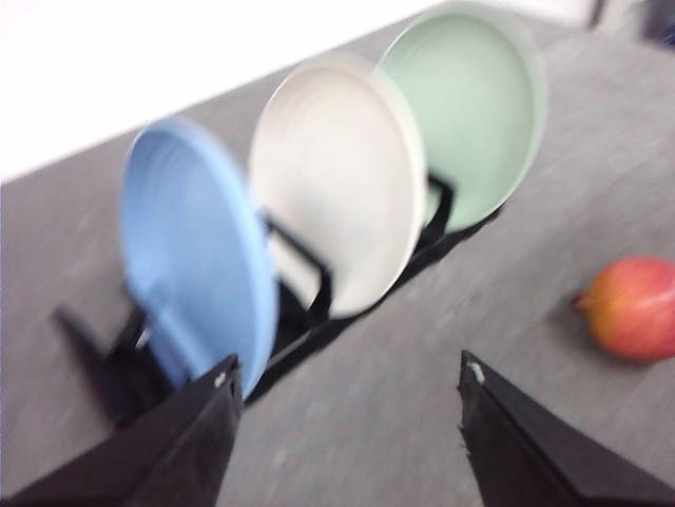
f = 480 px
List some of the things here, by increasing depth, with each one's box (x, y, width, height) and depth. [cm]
- red pomegranate: [574, 257, 101, 104], 36.0 cm
- black dish rack: [55, 175, 447, 253], 36.3 cm
- blue plate: [120, 118, 157, 279], 38.8 cm
- white plate: [250, 54, 176, 263], 42.3 cm
- light green plate: [380, 2, 166, 229], 47.0 cm

